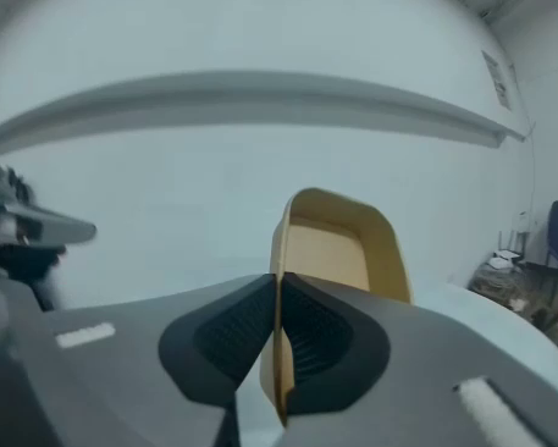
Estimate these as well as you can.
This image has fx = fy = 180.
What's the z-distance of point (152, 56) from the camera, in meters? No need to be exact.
~0.44 meters
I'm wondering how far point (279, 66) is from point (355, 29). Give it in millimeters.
~460 millimeters
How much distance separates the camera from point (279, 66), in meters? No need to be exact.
~0.51 meters
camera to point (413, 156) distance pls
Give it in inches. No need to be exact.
~32 inches
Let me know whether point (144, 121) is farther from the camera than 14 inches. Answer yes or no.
Yes
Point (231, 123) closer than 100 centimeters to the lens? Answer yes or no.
Yes
